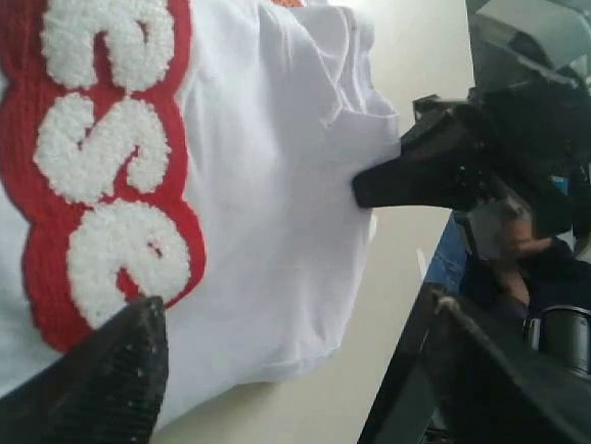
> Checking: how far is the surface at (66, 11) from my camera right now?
Around 0.173 meters
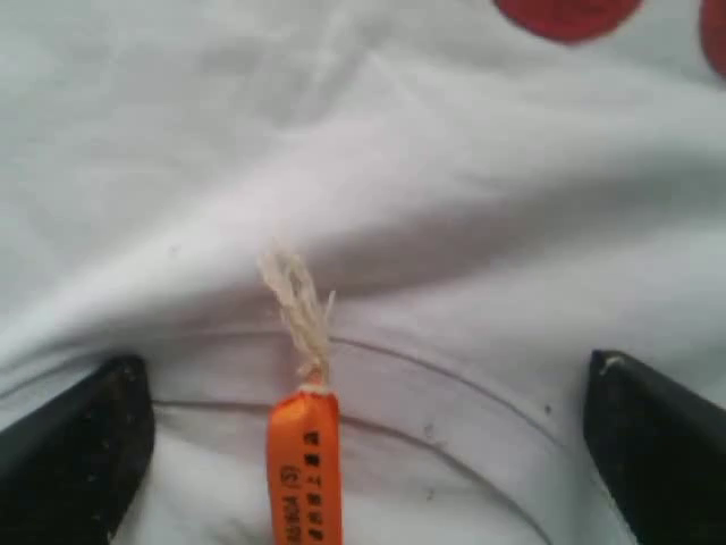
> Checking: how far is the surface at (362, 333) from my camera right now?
Around 0.113 meters
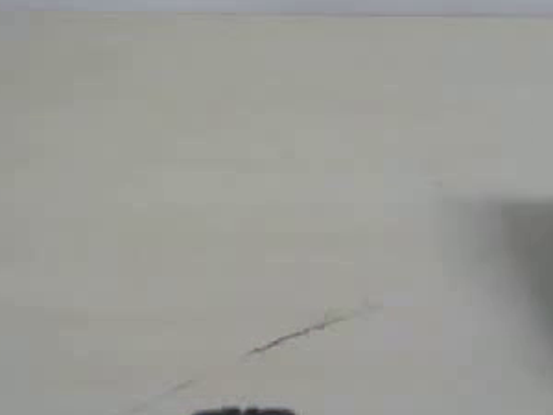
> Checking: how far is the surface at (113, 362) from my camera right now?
Around 0.374 meters
